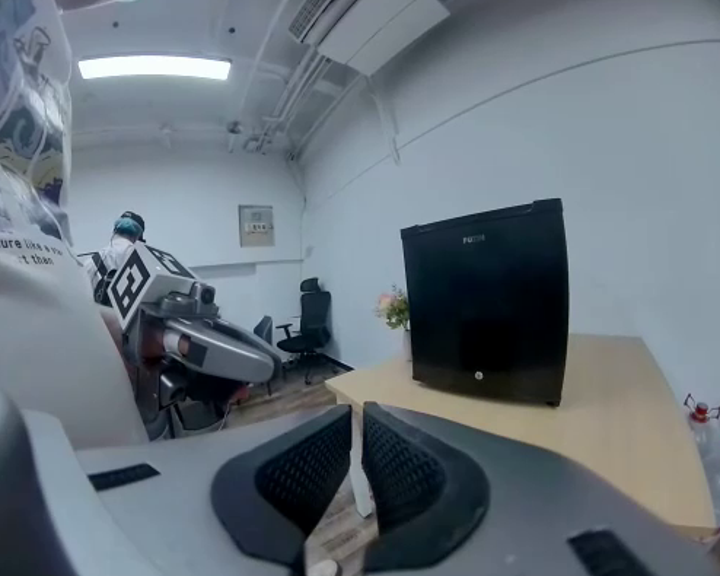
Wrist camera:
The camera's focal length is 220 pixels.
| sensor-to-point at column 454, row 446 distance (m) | 0.06 |
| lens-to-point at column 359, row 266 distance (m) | 2.15 |
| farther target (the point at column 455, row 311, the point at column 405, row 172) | point at column 405, row 172 |
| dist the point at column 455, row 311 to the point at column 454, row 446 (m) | 0.52 |
